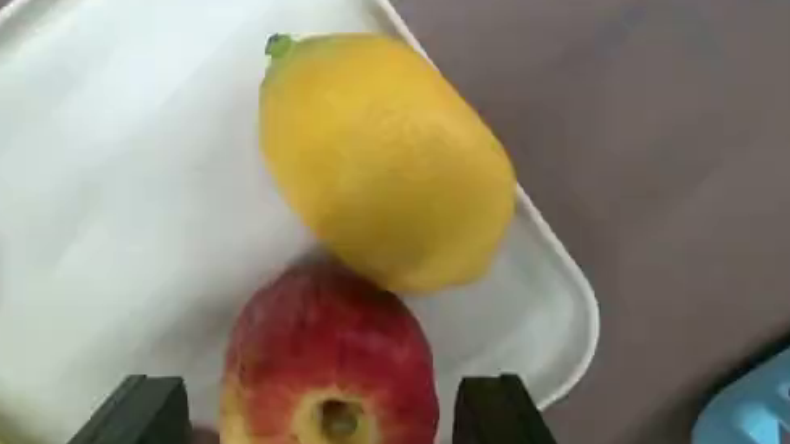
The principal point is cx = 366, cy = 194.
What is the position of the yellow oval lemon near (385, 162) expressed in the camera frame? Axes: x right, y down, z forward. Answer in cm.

(0.5, -0.8, 16.1)

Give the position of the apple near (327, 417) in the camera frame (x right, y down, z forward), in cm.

(-1.2, 6.6, 18.3)

